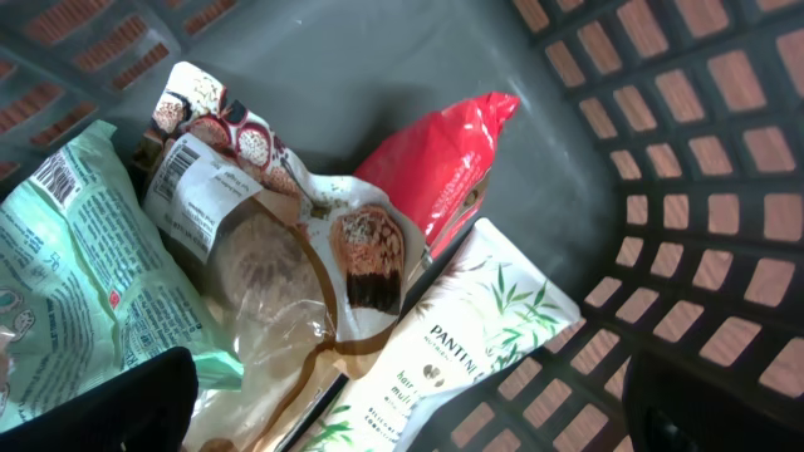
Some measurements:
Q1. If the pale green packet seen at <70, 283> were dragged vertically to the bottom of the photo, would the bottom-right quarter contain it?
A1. no

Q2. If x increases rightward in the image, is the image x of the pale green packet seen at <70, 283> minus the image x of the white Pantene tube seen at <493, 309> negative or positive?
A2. negative

